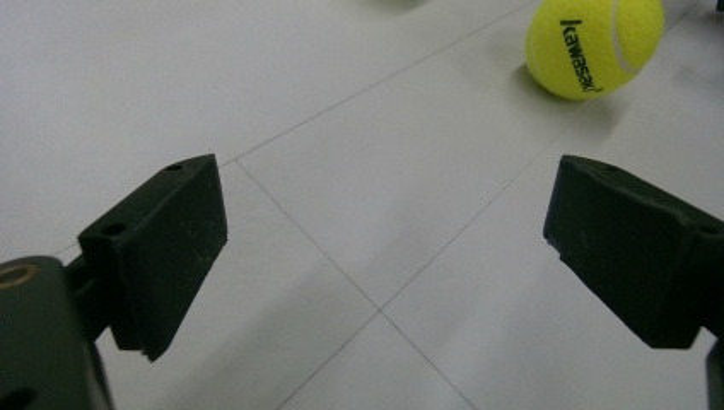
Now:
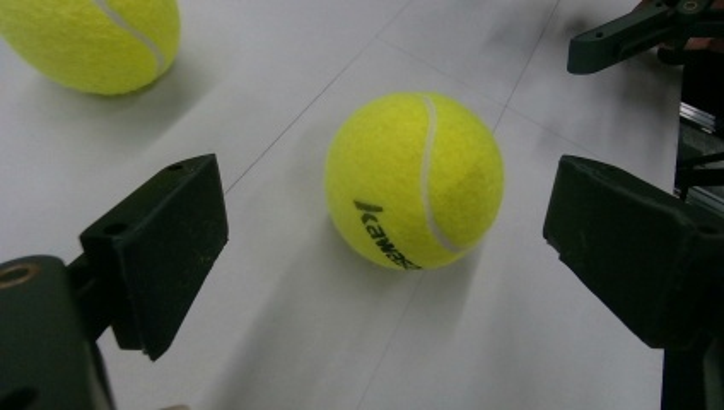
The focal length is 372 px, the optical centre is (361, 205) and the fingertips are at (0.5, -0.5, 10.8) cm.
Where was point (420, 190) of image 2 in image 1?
[611, 9]
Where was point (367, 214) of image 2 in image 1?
[569, 27]
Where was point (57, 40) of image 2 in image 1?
out of view
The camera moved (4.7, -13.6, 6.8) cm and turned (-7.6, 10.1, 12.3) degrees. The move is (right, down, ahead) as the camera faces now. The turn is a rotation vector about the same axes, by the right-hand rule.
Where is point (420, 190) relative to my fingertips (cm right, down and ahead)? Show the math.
Match in image 1: (611, 9)
Lens distortion: small
With the camera's turn undone = (611, 9) rotated by (7.6, -10.1, -12.3) degrees = (492, -81)
Parallax in y = -81 - 190 = -271 px
Pixels from centre = -81 - 205 = -286 px
Depth = (focal length * move down - pixels from centre * move ahead) / parallax = (372 * (-13.6) - (-286) * 6.8) / (-271) = (-5059.2 - (-1944.8)) / (-271) = -3114.4 / (-271) = 11.5 cm
Right of the camera = (x - centre x) * depth / focal length = (420 - 361) * 11.5 / 372 = 1.8 cm
Down from the camera = (y - centre y) * depth / focal length = (190 - 205) * 11.5 / 372 = -0.5 cm
Offset = (right, down, depth) - fingertips = (1.8, -0.5, 11.5) - (0.5, -0.5, 10.8) = (1.3, 0.0, 0.7) cm
Would closing now pinch that exact spot? maybe
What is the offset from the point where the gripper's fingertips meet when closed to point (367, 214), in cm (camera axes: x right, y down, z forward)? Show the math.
Match in image 1: (569, 27)
Lens distortion: small
With the camera's turn undone = (569, 27) rotated by (7.6, -10.1, -12.3) degrees = (456, -57)
Parallax in y = -57 - 214 = -271 px
Pixels from centre = -57 - 205 = -262 px
Depth = (focal length * move down - pixels from centre * move ahead) / parallax = (372 * (-13.6) - (-262) * 6.8) / (-271) = (-5059.2 - (-1781.6)) / (-271) = -3277.6 / (-271) = 12.1 cm
Right of the camera = (x - centre x) * depth / focal length = (367 - 361) * 12.1 / 372 = 0.2 cm
Down from the camera = (y - centre y) * depth / focal length = (214 - 205) * 12.1 / 372 = 0.3 cm
Offset = (right, down, depth) - fingertips = (0.2, 0.3, 12.1) - (0.5, -0.5, 10.8) = (-0.3, 0.8, 1.3) cm
Would closing now pinch that exact spot? maybe
